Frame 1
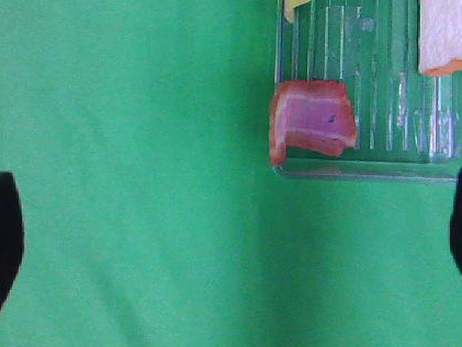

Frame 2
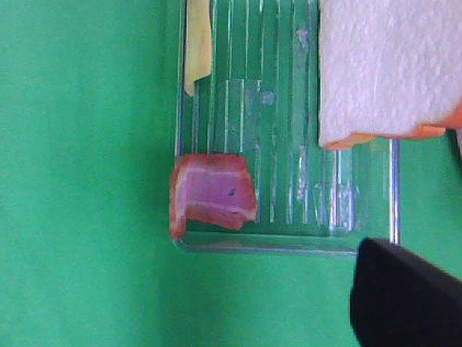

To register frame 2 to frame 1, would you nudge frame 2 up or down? up
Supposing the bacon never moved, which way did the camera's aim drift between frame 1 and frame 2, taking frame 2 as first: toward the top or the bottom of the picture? the bottom
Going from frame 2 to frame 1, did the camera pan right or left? left
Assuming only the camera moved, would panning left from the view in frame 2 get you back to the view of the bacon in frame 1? yes
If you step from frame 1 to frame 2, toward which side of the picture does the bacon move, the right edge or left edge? left edge
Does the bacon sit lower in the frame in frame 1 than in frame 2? no
